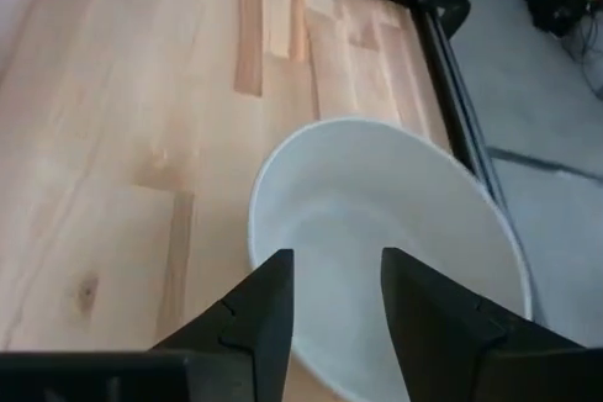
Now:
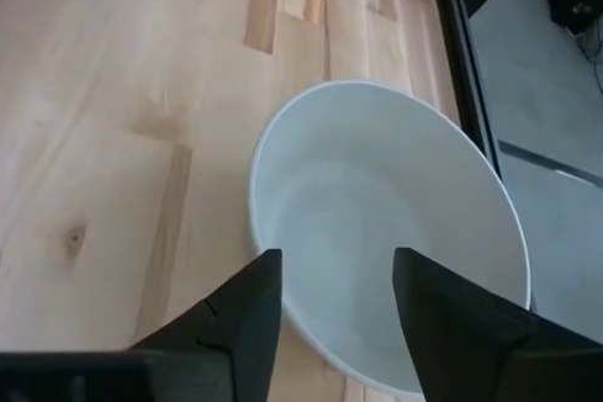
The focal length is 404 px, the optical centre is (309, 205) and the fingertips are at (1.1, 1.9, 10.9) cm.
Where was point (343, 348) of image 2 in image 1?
[350, 380]
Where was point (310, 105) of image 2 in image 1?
[302, 146]
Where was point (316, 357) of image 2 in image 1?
[326, 392]
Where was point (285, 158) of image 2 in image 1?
[283, 195]
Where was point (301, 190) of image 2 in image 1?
[300, 224]
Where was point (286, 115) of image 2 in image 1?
[280, 159]
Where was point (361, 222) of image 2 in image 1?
[360, 251]
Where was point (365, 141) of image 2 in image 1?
[358, 173]
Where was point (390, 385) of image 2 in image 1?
out of view
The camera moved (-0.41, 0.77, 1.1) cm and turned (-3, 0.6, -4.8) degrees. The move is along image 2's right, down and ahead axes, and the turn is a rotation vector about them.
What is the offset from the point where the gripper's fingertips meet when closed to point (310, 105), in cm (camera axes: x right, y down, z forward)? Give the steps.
Same point in image 1: (302, 146)
Lens distortion: small
With the camera's turn undone = (302, 146) rotated by (3, -0.6, 4.8) degrees = (304, 124)
Disparity in y = 124 - 105 = 19 px
Pixels from centre = 124 - 205 = -81 px
Depth = (focal length * move down - pixels from centre * move ahead) / disparity = (404 * 0.77 - (-81) * 1.1) / 19 = (311.08 - (-89.1)) / 19 = 400.18 / 19 = 21.1 cm
Right of the camera = (x - centre x) * depth / focal length = (310 - 309) * 21.1 / 404 = 0.1 cm
Down from the camera = (y - centre y) * depth / focal length = (105 - 205) * 21.1 / 404 = -5.2 cm
From the fingertips = (right, down, depth) - fingertips = (0.1, -5.2, 21.1) - (1.1, 1.9, 10.9) = (-1.0, -7.1, 10.2) cm
Would closing now pinch that exact spot? no
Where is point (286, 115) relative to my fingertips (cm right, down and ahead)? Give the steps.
Same point in image 1: (280, 159)
Lens distortion: small
With the camera's turn undone = (280, 159) rotated by (3, -0.6, 4.8) degrees = (280, 135)
Disparity in y = 135 - 115 = 20 px
Pixels from centre = 135 - 205 = -70 px
Depth = (focal length * move down - pixels from centre * move ahead) / disparity = (404 * 0.77 - (-70) * 1.1) / 20 = (311.08 - (-77)) / 20 = 388.08 / 20 = 19.4 cm
Right of the camera = (x - centre x) * depth / focal length = (286 - 309) * 19.4 / 404 = -1.1 cm
Down from the camera = (y - centre y) * depth / focal length = (115 - 205) * 19.4 / 404 = -4.3 cm
From the fingertips = (right, down, depth) - fingertips = (-1.1, -4.3, 19.4) - (1.1, 1.9, 10.9) = (-2.2, -6.2, 8.5) cm
Would closing now pinch that exact spot? no
